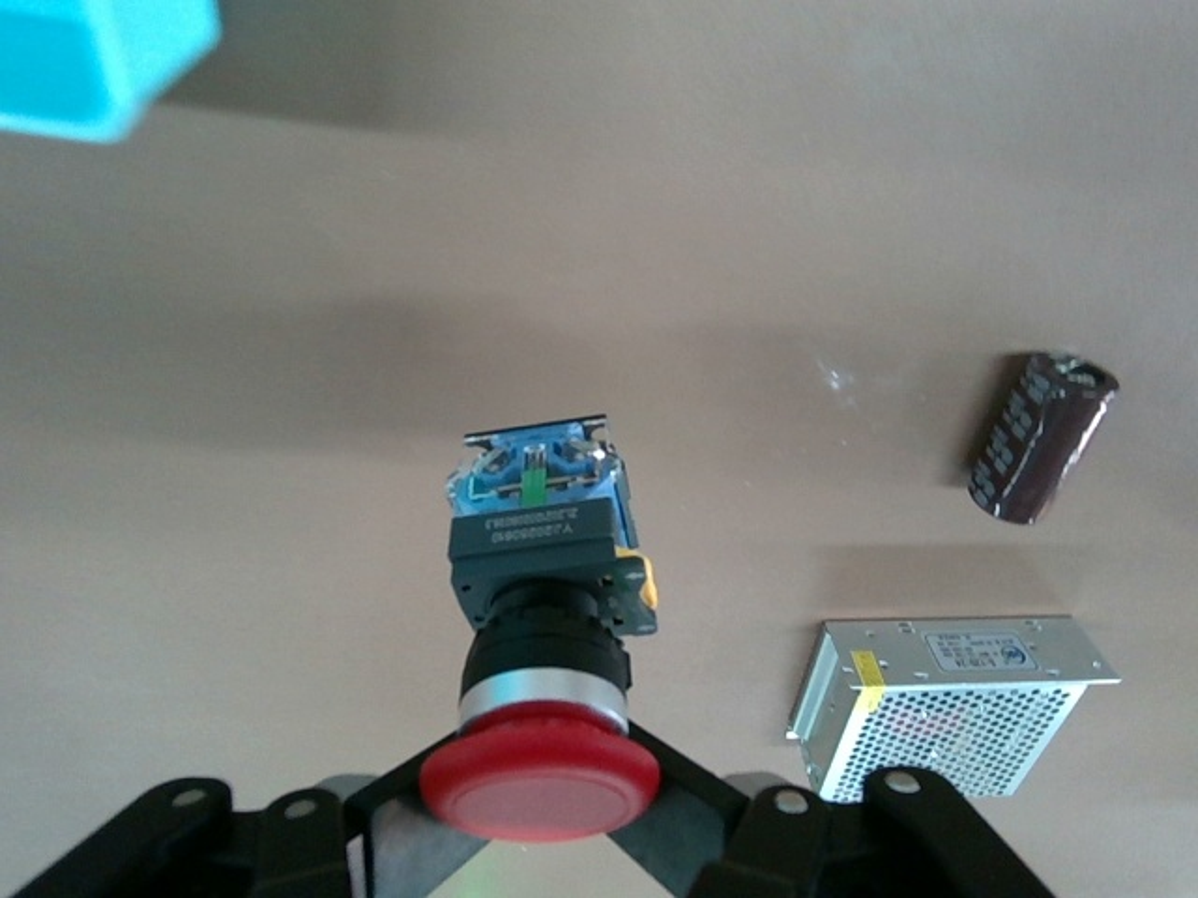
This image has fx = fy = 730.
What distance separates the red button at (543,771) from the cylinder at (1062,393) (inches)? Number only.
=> 9.3
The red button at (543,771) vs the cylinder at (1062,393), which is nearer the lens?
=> red button
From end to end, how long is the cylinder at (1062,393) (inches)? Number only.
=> 2.6
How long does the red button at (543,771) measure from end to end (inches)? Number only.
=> 1.5
